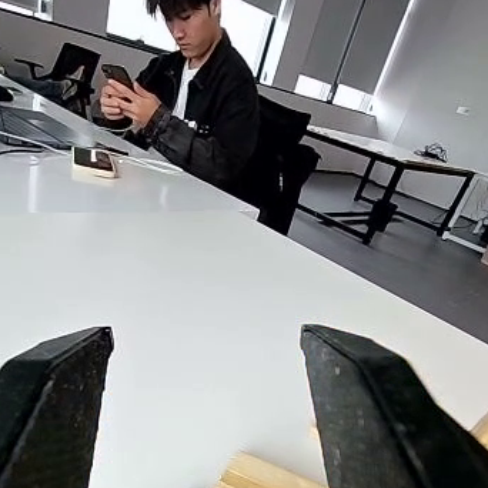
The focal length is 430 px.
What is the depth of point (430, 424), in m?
0.060
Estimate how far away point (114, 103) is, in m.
1.045
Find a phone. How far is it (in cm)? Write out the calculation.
Location: (90, 160)
Endpoints: (73, 160), (114, 164)
Span in pixels = √((114 − 73)² + (164 − 160)²) = 41 px
True span ≈ 8.3 cm
Distance from the camera = focal length × true span / span in pixels = 430 × 8.3 / 41 = 87.0 cm
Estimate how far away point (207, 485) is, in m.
0.279
